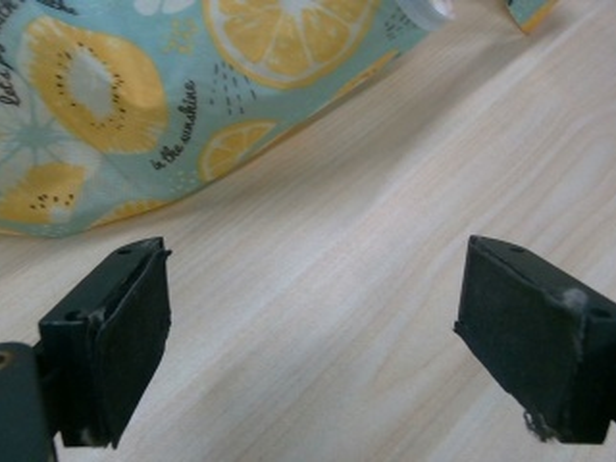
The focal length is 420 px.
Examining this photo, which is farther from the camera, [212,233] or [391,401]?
[212,233]

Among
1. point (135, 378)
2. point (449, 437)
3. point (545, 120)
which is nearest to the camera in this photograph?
point (135, 378)

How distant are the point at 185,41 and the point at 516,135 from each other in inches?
5.58

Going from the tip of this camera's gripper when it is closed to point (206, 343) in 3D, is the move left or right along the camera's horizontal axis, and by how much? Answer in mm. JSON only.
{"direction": "left", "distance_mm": 36}

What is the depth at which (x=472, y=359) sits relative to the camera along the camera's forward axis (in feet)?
0.441

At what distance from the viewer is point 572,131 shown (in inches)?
7.38

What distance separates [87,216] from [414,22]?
13.3cm

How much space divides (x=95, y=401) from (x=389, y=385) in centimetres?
9.1

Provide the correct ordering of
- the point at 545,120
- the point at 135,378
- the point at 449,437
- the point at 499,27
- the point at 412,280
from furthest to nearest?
the point at 499,27 > the point at 545,120 > the point at 412,280 > the point at 449,437 > the point at 135,378

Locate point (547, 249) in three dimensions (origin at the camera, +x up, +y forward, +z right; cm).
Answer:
(-0.7, 15.6, 8.7)

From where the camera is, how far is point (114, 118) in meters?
0.132

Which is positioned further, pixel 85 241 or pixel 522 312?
pixel 85 241

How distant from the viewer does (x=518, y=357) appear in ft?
0.264

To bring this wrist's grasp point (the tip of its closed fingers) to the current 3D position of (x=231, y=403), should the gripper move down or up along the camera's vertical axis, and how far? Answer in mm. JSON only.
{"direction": "down", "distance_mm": 44}

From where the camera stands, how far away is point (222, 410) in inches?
4.85

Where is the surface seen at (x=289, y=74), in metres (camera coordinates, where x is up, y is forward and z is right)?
(0.050, 0.133, -0.006)

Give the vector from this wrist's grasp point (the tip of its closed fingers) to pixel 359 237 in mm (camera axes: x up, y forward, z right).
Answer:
(5, 42, 16)

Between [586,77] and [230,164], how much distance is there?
0.177m

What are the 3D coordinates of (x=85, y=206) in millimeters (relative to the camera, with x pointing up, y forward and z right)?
(9, 147, -81)

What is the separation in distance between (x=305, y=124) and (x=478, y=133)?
7.6 cm

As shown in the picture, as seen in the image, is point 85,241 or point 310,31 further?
point 85,241

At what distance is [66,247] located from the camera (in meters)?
0.150

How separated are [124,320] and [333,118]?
14.2 cm

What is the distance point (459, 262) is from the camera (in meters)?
0.152

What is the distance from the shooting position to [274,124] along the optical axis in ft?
0.473

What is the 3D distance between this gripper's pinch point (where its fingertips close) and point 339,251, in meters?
0.040

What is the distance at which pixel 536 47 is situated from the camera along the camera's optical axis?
21.9 centimetres
